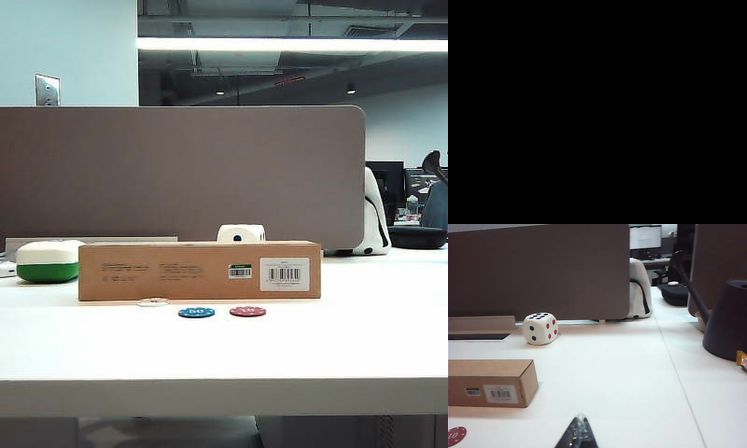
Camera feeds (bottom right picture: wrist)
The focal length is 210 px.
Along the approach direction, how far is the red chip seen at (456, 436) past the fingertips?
135 mm or so.
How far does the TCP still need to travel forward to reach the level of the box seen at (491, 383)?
Something like 213 mm.
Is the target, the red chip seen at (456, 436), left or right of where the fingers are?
left
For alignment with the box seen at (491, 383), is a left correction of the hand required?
yes
